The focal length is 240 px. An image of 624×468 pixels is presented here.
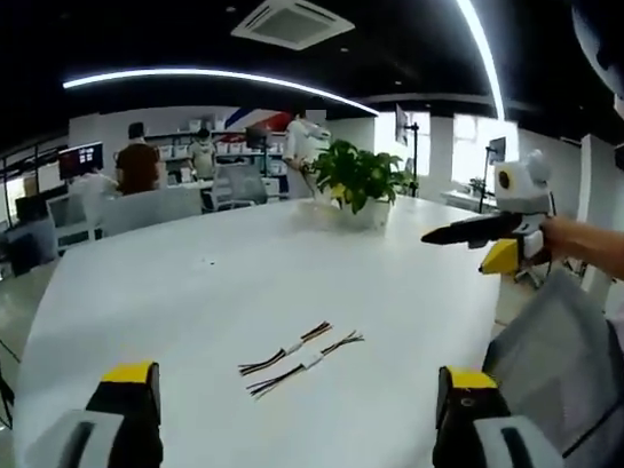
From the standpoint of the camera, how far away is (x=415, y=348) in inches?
12.04

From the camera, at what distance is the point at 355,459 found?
15.0 centimetres

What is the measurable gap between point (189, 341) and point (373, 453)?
291mm

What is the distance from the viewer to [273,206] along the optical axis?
1.31 metres

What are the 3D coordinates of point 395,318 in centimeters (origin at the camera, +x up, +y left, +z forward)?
(-14.3, -14.5, 37.9)

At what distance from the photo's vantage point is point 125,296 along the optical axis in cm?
38.9

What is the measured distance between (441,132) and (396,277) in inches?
211.81

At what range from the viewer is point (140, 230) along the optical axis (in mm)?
864

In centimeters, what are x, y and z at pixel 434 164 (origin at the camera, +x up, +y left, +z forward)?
(160.2, -272.4, 474.9)

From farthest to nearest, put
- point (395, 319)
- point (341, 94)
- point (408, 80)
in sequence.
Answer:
point (341, 94) → point (408, 80) → point (395, 319)

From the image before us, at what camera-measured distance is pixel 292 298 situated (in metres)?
0.44

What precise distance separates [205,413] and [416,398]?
0.24 m

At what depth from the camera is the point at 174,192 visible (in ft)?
3.41

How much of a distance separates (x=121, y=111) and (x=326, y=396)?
595.8cm

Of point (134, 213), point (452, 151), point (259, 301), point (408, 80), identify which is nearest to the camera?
point (259, 301)

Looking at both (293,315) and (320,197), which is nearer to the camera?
(293,315)

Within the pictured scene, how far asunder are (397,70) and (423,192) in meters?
2.76

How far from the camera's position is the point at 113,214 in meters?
0.85

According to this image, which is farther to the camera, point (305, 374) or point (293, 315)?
point (293, 315)

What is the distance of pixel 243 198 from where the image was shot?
265.6 centimetres

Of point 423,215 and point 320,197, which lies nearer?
point 320,197

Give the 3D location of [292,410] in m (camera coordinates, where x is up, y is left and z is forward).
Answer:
(-0.190, 0.020, 0.211)

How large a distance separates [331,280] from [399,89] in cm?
535.1
